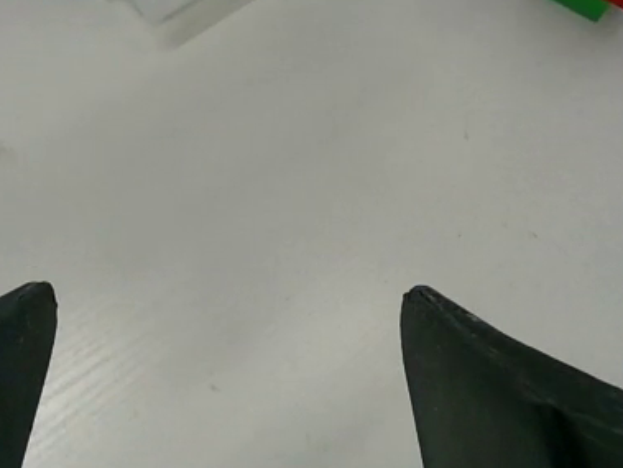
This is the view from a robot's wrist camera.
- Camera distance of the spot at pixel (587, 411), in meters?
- approximately 0.080 meters
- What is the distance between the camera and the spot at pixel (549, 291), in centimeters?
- approximately 35.6 centimeters
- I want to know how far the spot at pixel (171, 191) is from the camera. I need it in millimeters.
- approximately 343 millimeters
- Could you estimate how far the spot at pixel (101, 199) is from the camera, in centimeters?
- approximately 33.5 centimeters
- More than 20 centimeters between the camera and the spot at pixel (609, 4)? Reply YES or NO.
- YES
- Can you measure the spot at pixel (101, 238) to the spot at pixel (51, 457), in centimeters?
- approximately 10.9 centimeters
